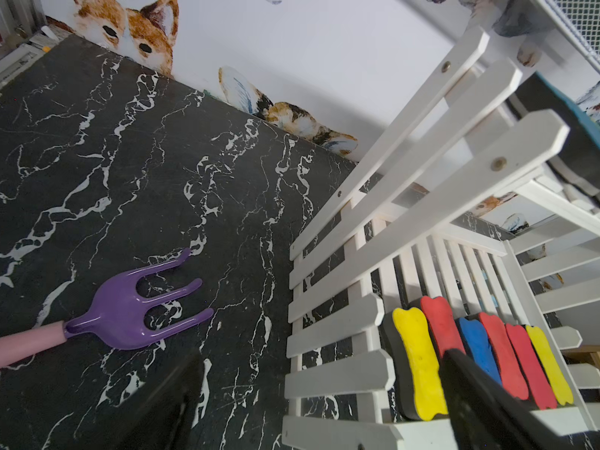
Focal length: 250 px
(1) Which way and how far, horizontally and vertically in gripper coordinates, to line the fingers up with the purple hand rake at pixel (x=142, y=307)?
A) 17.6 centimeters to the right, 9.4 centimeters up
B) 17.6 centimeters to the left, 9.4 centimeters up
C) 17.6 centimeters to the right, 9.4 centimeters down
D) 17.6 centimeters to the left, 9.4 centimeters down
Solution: D
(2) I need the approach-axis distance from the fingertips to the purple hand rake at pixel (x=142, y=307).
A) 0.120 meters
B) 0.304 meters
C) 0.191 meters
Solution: A
